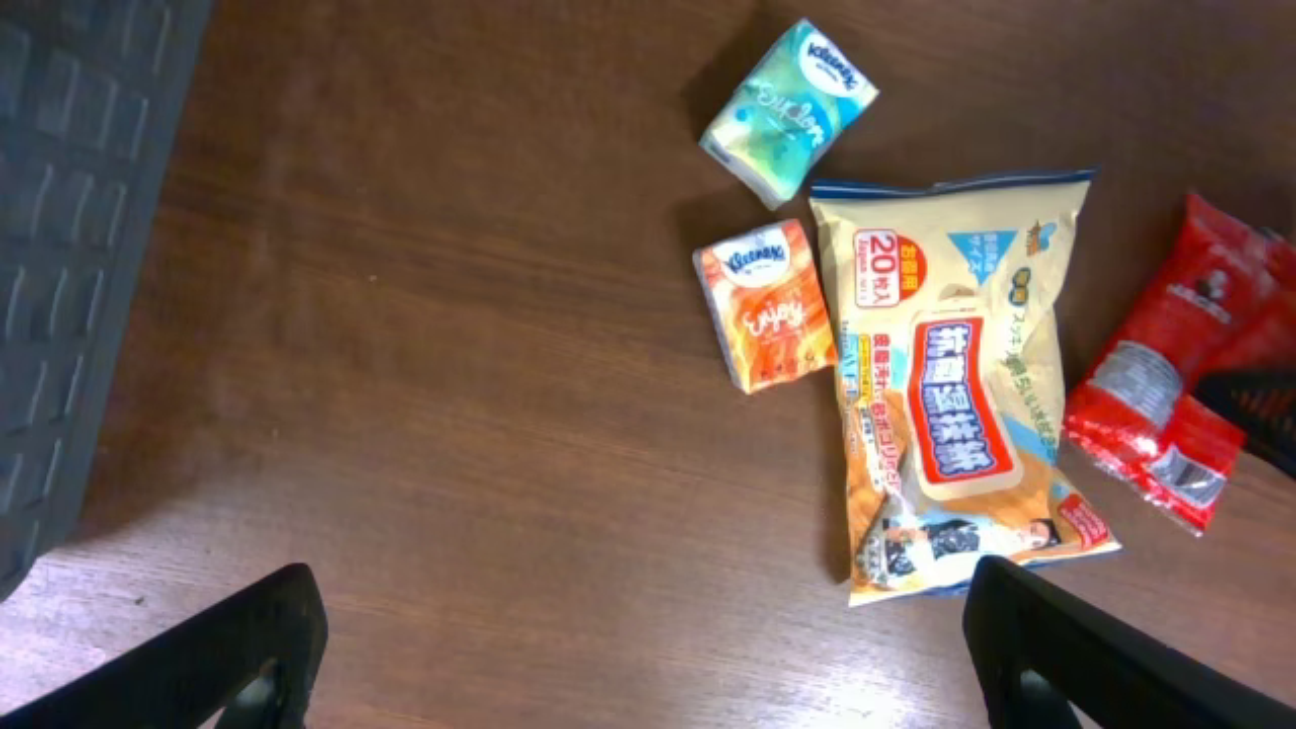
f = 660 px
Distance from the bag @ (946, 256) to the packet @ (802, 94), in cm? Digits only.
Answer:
10.5
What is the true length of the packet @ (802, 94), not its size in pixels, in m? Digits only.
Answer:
0.074
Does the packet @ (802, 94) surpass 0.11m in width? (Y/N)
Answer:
N
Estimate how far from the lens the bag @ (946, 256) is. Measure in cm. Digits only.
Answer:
31.9
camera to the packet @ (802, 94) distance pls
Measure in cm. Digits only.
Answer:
30.8
